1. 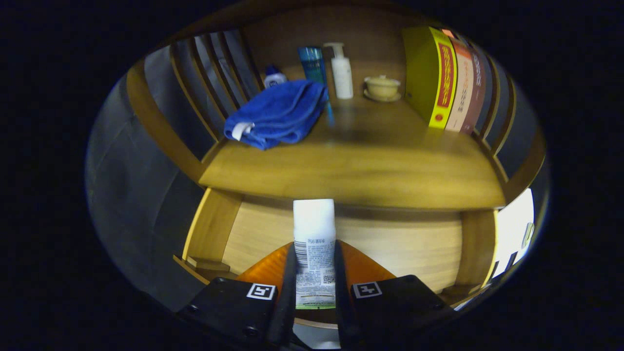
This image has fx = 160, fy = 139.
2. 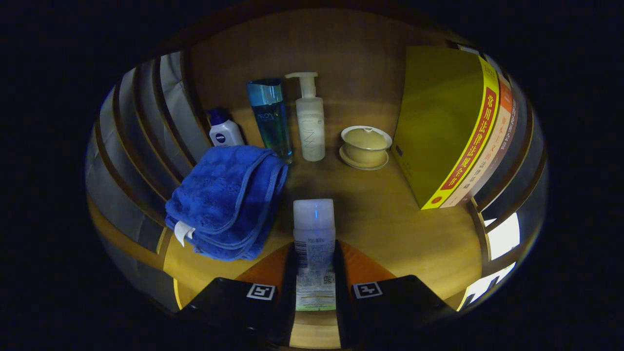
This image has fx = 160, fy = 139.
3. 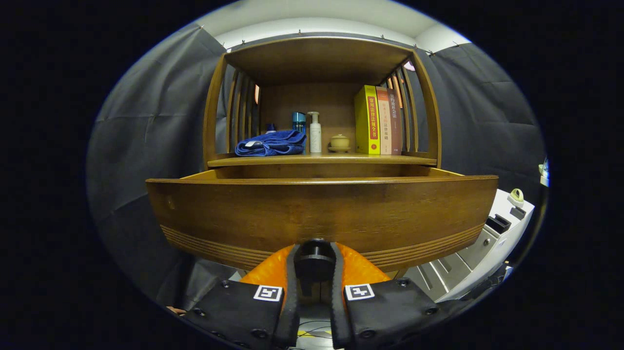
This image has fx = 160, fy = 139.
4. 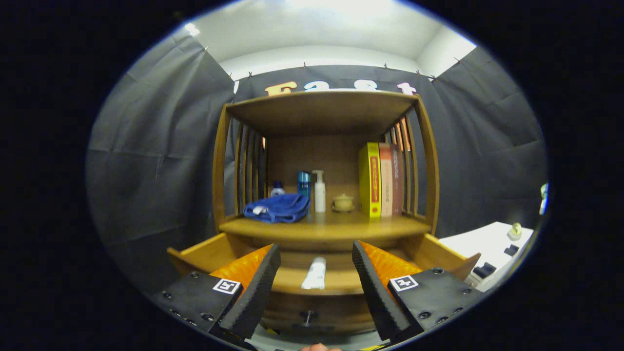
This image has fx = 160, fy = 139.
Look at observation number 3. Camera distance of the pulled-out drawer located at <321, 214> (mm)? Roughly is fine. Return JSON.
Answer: {"value_mm": 146}
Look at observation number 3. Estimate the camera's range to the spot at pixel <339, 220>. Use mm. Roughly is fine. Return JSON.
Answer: {"value_mm": 147}
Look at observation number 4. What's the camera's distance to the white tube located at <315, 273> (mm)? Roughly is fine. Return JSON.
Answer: {"value_mm": 290}
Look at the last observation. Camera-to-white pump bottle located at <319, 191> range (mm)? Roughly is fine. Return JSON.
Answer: {"value_mm": 653}
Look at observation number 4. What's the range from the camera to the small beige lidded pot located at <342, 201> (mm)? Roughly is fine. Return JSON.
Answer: {"value_mm": 609}
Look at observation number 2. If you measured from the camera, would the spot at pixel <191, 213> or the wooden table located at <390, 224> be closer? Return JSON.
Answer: {"value": "spot at pixel <191, 213>"}
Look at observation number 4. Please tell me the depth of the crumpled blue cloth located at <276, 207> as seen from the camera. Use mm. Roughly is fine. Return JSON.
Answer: {"value_mm": 459}
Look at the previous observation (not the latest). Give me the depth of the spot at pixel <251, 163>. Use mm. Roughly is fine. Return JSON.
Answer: {"value_mm": 318}
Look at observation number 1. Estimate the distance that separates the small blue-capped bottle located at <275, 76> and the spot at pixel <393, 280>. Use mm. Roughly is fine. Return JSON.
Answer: {"value_mm": 472}
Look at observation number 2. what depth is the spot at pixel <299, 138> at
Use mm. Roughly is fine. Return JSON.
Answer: {"value_mm": 308}
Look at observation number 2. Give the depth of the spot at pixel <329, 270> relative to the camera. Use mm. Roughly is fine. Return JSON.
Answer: {"value_mm": 106}
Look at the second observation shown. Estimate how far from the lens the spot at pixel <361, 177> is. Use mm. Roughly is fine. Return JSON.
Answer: {"value_mm": 262}
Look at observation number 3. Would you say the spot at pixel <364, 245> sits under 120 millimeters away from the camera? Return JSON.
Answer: {"value": false}
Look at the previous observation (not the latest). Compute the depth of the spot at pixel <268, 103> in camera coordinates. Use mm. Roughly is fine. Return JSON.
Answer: {"value_mm": 632}
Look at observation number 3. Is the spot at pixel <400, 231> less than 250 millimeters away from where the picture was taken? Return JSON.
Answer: {"value": true}
